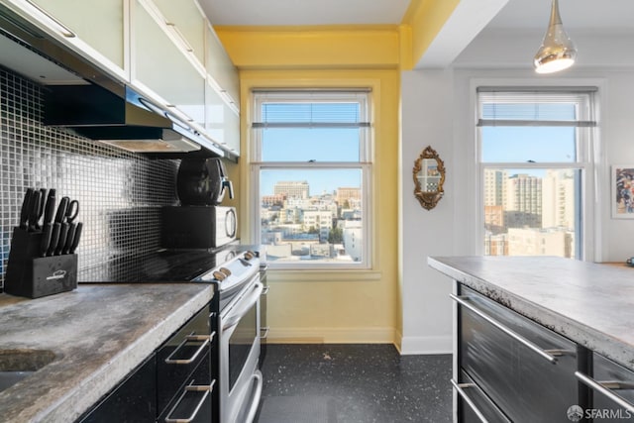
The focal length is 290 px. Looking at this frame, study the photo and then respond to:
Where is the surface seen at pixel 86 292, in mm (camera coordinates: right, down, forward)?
(-773, 273, 990)

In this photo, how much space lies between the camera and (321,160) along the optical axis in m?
2.66

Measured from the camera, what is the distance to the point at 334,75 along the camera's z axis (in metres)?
2.59

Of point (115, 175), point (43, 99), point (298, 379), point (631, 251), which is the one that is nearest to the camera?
point (43, 99)

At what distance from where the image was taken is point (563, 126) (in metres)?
2.62

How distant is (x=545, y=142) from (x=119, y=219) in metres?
3.37

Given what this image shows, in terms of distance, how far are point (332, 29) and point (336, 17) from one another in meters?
0.16

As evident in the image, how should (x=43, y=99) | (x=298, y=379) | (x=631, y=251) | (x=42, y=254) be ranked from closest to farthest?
(x=42, y=254) → (x=43, y=99) → (x=298, y=379) → (x=631, y=251)

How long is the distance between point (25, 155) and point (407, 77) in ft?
7.93

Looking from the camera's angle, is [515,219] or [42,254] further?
[515,219]

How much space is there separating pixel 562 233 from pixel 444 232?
1.20m

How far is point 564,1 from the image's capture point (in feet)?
6.98

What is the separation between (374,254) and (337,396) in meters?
1.16

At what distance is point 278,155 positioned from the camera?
8.75ft

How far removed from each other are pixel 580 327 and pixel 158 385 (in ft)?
3.38

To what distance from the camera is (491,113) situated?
2646 mm

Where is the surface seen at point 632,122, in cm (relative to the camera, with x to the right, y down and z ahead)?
(280, -79, 261)

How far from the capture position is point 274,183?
8.80 ft

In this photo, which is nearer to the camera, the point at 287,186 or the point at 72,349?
the point at 72,349

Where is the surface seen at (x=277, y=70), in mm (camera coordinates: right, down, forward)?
(-342, -1228, 2576)

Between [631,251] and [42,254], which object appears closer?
[42,254]

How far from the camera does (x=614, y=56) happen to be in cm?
251

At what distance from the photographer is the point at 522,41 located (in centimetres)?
250
